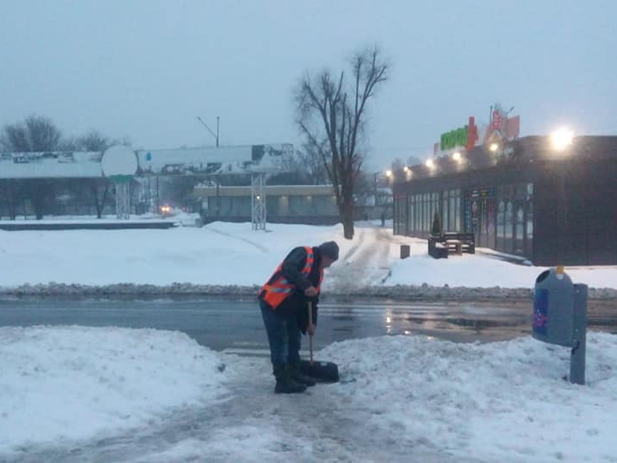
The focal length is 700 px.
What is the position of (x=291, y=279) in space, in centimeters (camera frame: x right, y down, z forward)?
(-18, 51, 749)

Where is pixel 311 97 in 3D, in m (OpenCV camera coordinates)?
(0.19, -7.71, 40.48)

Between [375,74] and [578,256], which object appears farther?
[375,74]

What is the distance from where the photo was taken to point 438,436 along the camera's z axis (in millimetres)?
5909

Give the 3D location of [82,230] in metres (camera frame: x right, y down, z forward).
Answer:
(-12.94, -0.05, 39.46)

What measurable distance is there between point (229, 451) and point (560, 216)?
72.9ft

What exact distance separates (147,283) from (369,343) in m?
13.3

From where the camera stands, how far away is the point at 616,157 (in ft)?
82.4

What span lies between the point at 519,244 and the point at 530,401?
21.3m

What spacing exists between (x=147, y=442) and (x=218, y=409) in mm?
1139

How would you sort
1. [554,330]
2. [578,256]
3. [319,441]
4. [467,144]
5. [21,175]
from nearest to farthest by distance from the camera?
[319,441]
[554,330]
[578,256]
[467,144]
[21,175]

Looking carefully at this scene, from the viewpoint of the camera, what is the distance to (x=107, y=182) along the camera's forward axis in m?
75.0

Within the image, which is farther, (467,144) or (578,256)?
(467,144)

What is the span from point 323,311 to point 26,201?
6773cm

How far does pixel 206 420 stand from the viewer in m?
6.39

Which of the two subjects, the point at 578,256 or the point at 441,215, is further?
the point at 441,215

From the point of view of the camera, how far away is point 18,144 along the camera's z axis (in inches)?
3021

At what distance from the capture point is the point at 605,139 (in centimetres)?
2486

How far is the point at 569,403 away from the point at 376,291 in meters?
13.0

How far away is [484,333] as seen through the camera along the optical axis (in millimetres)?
12489

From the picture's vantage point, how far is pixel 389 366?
7915 mm

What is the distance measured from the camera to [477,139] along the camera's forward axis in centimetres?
3161

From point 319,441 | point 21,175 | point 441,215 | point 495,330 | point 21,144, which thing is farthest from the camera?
point 21,144
